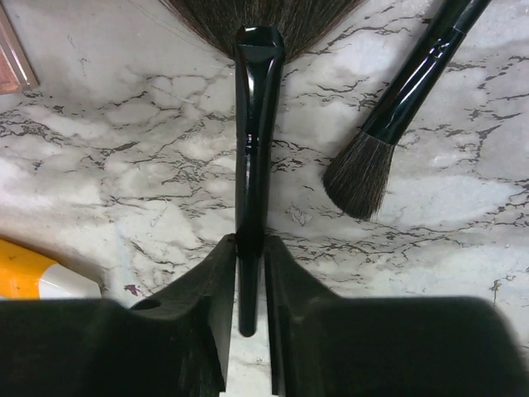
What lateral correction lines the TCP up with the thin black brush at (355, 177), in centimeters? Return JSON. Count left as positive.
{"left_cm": -4.1}
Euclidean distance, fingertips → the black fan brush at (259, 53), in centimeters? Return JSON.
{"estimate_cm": 8.1}
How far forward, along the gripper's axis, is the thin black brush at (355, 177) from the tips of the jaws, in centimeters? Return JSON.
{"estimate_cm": 0.8}
